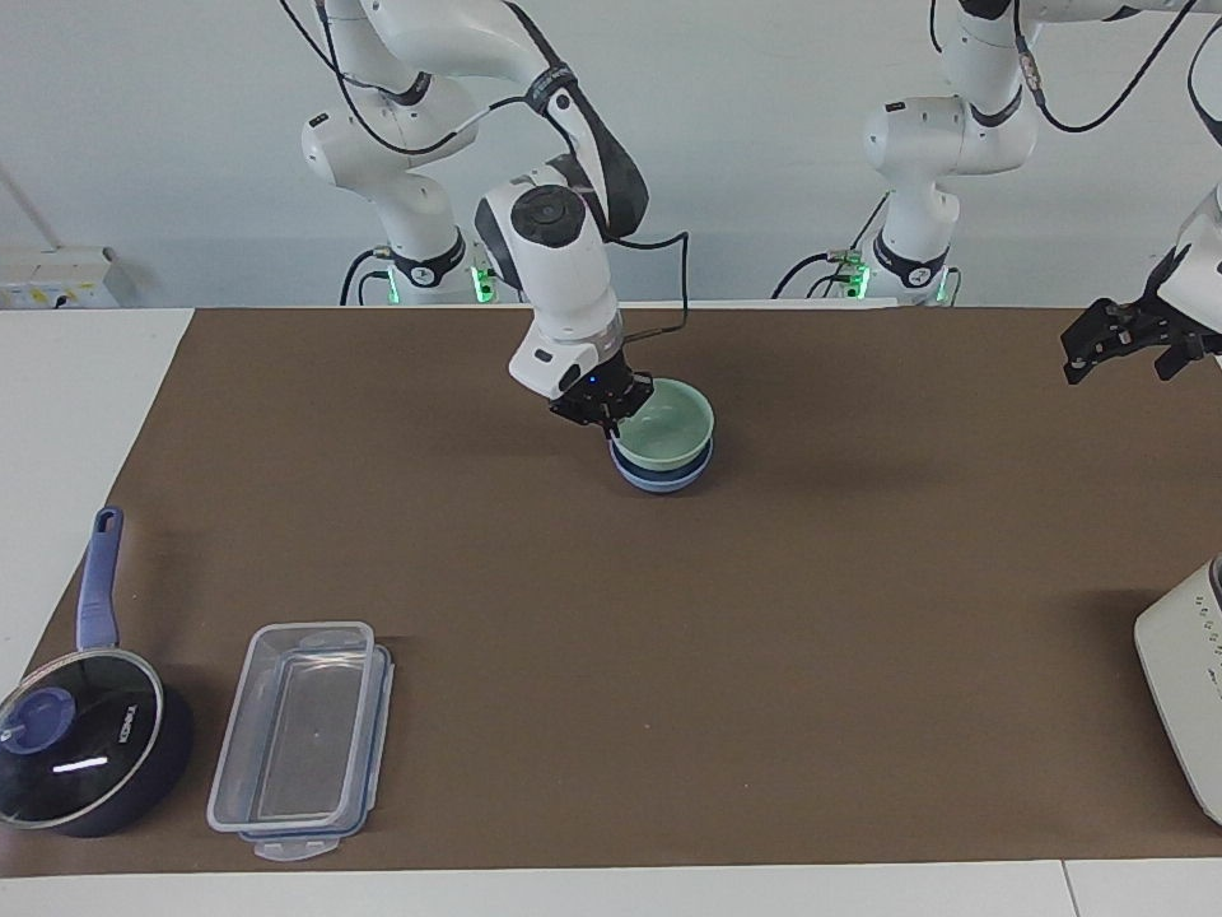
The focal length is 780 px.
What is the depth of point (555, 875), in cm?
77.7
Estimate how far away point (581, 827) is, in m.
0.806
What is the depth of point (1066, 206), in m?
1.871
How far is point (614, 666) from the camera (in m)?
0.906
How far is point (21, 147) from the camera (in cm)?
163.0
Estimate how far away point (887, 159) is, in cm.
114.0
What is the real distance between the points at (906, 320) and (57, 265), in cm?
193.6
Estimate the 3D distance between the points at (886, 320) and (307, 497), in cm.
89.1
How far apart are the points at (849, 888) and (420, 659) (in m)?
0.523
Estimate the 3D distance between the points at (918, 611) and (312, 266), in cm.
166.4
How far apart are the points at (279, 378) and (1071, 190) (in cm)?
174.9
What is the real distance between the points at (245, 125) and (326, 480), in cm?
101.3
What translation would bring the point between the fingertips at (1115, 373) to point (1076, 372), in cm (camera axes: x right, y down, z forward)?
-4.9, 0.1, -2.2
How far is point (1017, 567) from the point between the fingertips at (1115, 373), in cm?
32.8
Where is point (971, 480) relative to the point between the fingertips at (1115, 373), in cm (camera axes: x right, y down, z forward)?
-1.5, 11.1, 31.9
